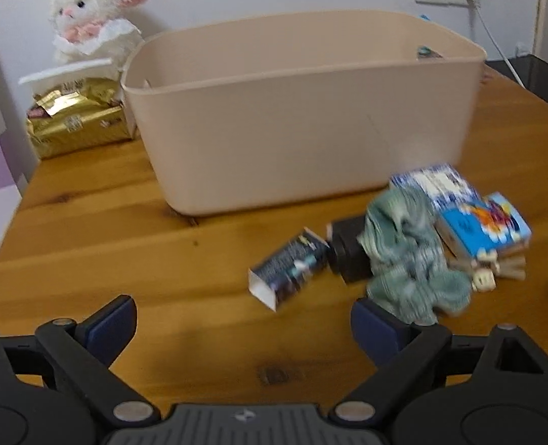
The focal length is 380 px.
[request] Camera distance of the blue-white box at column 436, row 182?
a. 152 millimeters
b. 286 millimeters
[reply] b
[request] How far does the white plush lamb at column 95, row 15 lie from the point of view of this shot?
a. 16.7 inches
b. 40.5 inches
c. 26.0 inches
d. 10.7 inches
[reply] a
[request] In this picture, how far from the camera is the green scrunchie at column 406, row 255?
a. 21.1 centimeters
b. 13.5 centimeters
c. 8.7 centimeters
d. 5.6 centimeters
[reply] a
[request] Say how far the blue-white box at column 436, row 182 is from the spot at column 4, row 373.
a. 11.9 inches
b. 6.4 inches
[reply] a
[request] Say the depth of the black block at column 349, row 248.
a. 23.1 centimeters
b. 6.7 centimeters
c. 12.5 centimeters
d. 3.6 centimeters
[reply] a
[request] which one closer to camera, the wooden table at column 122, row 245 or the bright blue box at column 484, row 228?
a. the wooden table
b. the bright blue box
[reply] b
